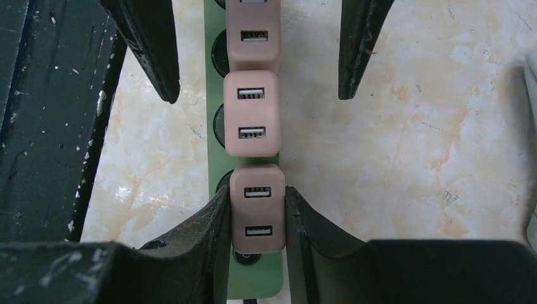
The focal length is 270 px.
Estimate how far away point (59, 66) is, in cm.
19.8
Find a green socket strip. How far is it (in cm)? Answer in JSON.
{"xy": [256, 278], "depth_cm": 16.9}
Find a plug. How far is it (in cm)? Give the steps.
Pixel: (258, 180)
Edges: (257, 164), (257, 253)
Span in pixels = 253 - 164 = 89 px
True span ≈ 4.0 cm
Distance from the camera = focal length × true span / span in pixels = 270 × 4.0 / 89 = 12.1 cm
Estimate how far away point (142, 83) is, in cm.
20.2
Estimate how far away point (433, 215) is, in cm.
21.0
